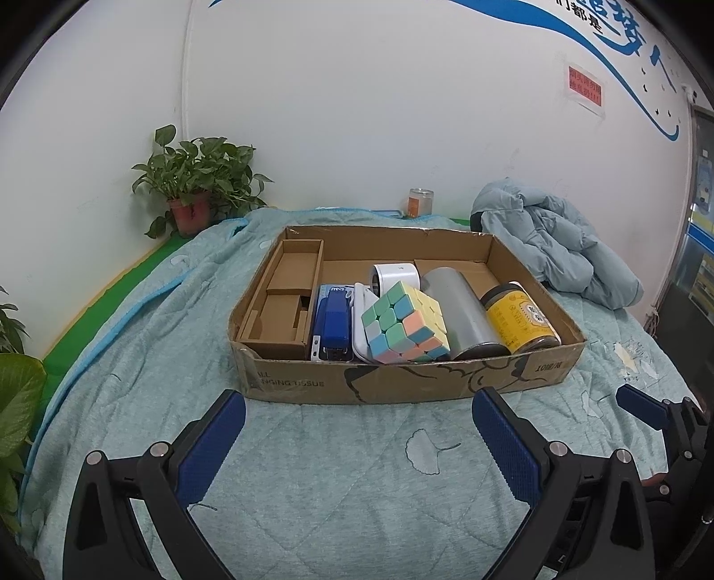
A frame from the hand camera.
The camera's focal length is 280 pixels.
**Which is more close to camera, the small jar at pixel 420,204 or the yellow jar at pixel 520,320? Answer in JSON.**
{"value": "yellow jar"}

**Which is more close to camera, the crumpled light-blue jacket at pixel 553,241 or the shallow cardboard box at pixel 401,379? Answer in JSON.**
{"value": "shallow cardboard box"}

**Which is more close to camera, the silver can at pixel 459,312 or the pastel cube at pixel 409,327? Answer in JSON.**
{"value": "pastel cube"}

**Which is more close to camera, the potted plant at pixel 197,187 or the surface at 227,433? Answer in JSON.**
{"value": "surface at 227,433"}

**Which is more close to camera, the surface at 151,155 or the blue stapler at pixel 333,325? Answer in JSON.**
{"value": "blue stapler at pixel 333,325"}

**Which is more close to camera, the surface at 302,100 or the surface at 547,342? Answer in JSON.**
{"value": "surface at 547,342"}

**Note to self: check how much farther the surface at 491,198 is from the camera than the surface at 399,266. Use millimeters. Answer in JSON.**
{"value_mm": 227}

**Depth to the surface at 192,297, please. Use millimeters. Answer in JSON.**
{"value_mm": 446}

